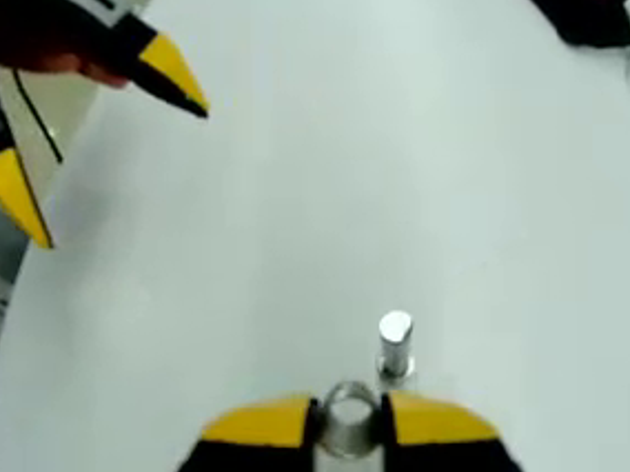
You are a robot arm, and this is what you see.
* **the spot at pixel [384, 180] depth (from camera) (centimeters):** 26.7
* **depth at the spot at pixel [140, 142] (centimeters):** 31.5
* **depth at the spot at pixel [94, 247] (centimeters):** 27.3
